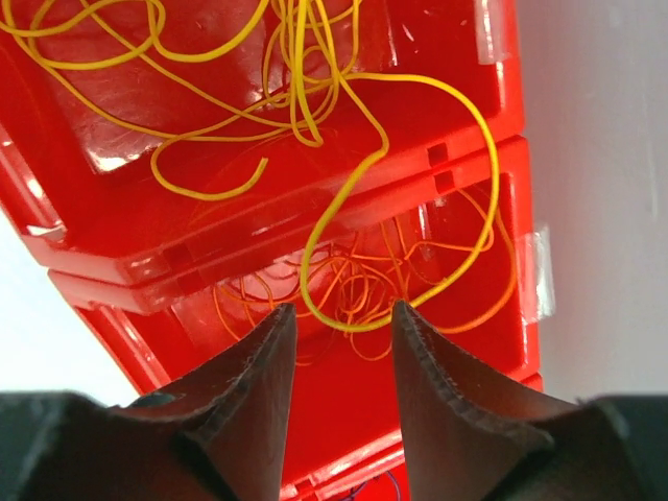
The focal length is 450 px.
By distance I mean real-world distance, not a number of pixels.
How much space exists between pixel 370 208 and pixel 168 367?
0.118m

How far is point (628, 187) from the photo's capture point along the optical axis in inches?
6.17

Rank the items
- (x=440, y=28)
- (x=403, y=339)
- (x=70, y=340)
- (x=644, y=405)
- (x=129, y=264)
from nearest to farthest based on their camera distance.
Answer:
(x=644, y=405)
(x=403, y=339)
(x=129, y=264)
(x=440, y=28)
(x=70, y=340)

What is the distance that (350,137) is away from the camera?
0.166m

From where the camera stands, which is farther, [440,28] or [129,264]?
[440,28]

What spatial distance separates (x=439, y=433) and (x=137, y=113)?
0.173 metres

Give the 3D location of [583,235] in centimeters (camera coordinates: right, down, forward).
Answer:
(10.7, -0.6, 18.8)

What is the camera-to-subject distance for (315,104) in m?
0.194

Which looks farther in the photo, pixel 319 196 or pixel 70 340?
pixel 70 340

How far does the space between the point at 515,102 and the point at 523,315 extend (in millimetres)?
93

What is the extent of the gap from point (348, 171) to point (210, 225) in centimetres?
4.6

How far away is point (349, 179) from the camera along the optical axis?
143mm

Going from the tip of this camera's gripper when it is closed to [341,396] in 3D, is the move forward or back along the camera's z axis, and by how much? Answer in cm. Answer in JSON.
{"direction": "forward", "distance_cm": 7.3}

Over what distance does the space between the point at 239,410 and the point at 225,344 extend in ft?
0.596

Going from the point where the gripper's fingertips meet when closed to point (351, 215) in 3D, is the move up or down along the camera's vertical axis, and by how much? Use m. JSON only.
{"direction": "up", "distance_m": 0.031}

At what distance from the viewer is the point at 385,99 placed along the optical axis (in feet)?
0.613

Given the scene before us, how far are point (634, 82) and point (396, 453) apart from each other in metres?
0.173

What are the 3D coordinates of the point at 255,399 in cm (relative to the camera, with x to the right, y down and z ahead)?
(-1.3, 2.5, 7.7)

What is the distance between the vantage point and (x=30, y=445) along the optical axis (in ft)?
0.103

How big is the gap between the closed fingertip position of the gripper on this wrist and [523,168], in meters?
0.082

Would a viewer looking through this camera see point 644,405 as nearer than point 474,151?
Yes

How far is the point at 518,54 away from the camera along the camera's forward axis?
142 mm

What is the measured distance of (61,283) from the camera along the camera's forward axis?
0.169m

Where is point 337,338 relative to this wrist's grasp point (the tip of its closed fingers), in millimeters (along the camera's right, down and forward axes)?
(-1, 31, 107)

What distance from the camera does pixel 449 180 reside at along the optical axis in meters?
0.154

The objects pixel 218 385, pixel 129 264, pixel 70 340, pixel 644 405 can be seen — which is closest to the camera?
pixel 644 405

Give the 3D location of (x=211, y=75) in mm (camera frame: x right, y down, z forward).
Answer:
(-50, -71, 185)
